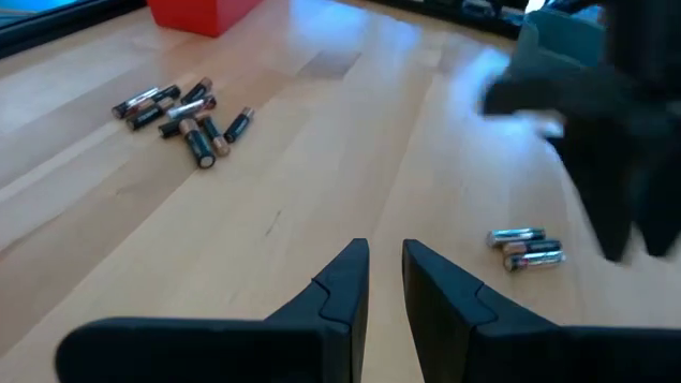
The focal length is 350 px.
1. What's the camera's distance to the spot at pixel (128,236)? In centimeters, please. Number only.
21.4
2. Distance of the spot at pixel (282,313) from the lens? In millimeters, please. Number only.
63
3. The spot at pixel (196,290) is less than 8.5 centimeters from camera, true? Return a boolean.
false
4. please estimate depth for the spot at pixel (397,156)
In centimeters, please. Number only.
30.3
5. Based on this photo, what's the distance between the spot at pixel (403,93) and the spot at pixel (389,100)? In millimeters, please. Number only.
25
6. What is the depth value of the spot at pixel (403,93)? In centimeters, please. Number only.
38.7
